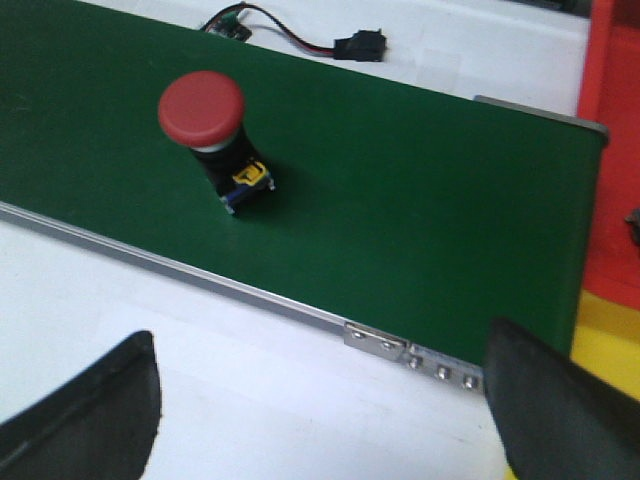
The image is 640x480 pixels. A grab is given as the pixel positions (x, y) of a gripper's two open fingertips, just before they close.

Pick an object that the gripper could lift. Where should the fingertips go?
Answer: [[161, 169], [275, 120]]

